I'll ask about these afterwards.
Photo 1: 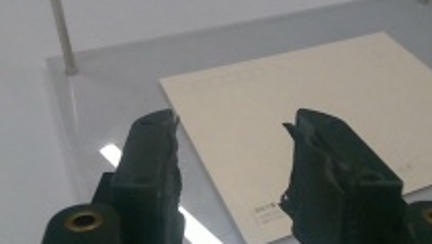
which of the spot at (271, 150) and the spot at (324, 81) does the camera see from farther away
The spot at (324, 81).
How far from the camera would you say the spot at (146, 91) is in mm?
Around 282 millimeters.
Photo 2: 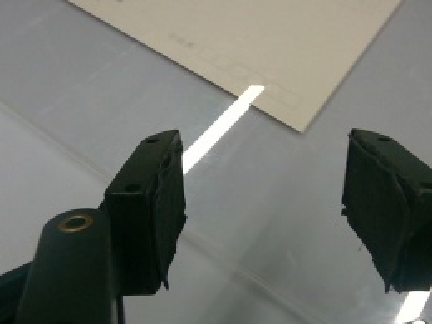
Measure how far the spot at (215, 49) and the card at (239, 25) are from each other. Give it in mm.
Around 24 millimeters.
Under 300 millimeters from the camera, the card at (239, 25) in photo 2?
Yep.
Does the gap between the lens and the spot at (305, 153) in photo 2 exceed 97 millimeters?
Yep.
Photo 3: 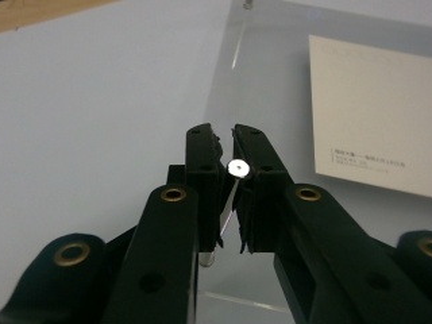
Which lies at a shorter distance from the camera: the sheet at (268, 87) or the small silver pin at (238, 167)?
The small silver pin.
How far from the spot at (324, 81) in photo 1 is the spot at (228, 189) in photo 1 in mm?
Around 116 millimeters.
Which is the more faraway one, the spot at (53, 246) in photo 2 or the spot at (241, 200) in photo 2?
The spot at (241, 200) in photo 2.
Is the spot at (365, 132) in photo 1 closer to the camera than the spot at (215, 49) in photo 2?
Nope.
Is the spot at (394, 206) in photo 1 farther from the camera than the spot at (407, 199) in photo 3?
Nope.
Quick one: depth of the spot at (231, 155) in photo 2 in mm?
Around 166 millimeters.
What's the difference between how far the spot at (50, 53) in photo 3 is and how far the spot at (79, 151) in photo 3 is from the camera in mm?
Around 53 millimeters.
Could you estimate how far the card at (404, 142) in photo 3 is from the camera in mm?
Around 198 millimeters.
